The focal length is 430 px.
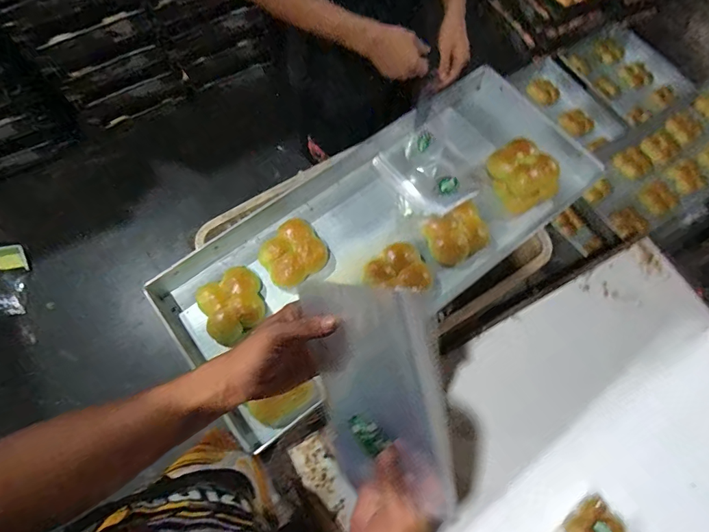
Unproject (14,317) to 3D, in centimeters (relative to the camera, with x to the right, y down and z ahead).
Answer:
(-110.6, 16.8, 140.0)

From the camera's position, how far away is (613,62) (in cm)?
177.4

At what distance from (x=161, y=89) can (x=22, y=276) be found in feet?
2.665

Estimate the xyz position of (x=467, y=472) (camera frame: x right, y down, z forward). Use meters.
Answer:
(0.274, 0.500, 1.051)

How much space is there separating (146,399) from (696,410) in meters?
1.341

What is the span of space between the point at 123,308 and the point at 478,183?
1.247m

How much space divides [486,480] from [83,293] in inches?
55.26

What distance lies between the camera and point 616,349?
1201 mm

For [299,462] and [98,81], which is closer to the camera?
[299,462]

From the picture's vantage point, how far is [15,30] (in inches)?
48.10

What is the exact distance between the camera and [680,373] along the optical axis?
3.782 ft

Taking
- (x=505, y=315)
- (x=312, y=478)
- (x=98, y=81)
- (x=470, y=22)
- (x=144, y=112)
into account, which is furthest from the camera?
(x=470, y=22)

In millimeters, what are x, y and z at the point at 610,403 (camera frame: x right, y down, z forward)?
(717, 384, 1218)

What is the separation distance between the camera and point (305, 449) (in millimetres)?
1048

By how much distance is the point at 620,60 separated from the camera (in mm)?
1764

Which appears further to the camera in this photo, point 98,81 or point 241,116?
point 241,116

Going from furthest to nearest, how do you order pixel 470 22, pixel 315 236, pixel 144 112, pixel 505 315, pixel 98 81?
pixel 470 22 > pixel 144 112 > pixel 98 81 > pixel 505 315 > pixel 315 236

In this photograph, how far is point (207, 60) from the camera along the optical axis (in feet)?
5.327

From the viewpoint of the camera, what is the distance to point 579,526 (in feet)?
3.221

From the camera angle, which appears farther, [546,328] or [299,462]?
[546,328]

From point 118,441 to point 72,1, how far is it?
1384 millimetres

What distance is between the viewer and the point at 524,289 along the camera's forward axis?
1470 millimetres

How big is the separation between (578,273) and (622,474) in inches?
21.83
